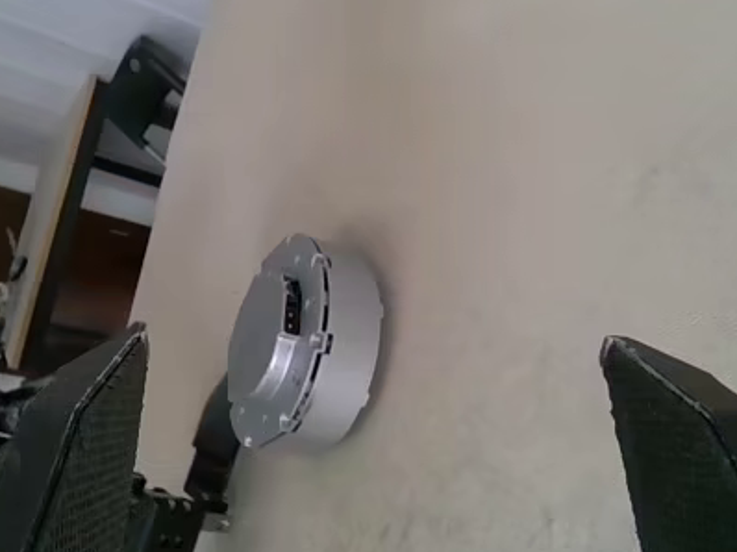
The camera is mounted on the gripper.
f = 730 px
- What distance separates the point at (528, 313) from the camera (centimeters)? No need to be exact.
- 25 centimeters, roughly.
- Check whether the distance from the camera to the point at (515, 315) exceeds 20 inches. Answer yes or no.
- no
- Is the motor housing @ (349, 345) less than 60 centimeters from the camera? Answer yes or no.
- yes
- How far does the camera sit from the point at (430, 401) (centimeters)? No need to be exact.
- About 28 centimeters from the camera.
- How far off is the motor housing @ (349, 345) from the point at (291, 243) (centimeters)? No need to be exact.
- Approximately 7 centimeters.
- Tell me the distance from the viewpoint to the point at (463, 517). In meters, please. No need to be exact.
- It's 0.25 meters away.
